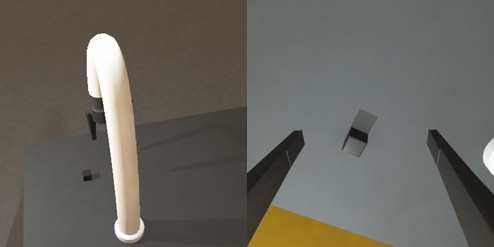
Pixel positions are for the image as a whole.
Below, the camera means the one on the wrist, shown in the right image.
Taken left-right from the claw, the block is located 20 mm to the left.
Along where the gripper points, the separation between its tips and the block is 89 mm.
